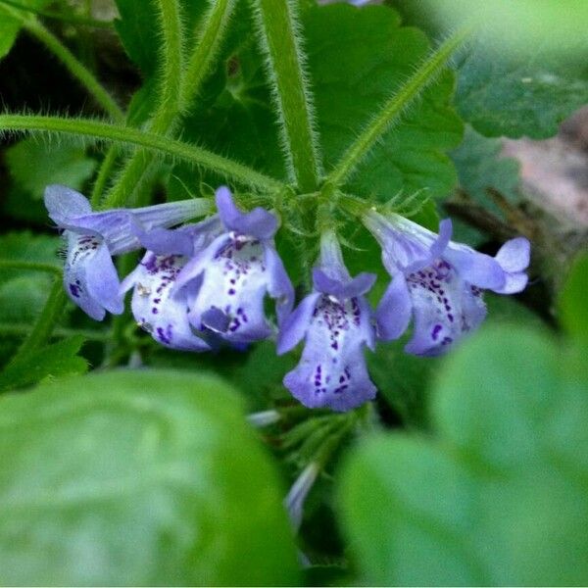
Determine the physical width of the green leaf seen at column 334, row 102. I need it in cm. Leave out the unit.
3.1
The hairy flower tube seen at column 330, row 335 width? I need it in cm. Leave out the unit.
0.9
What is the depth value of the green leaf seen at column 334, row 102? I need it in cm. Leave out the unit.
17.2
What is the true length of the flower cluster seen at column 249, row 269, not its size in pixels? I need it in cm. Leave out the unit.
4.4
